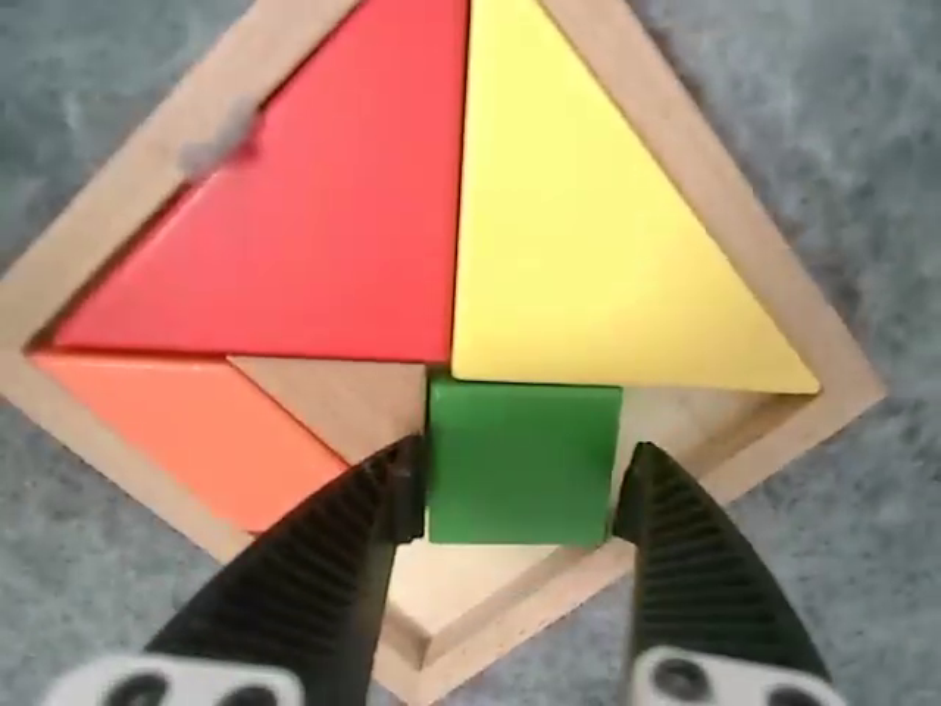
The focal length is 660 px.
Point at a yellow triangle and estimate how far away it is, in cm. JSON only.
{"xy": [588, 250], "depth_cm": 11.3}
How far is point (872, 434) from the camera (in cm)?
13.8
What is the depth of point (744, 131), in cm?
11.5
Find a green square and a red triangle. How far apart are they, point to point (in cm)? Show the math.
Green square: pixel (522, 461), depth ≈ 12.6 cm
Red triangle: pixel (318, 205), depth ≈ 10.9 cm
Gap in the image plane ≈ 5.6 cm
Depth gap = 12.6 − 10.9 = 1.7 cm
Total distance = √(gap in the image plane² + depth gap²) = √(5.6² + 1.7²) = 5.9 cm
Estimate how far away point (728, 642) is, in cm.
8.1
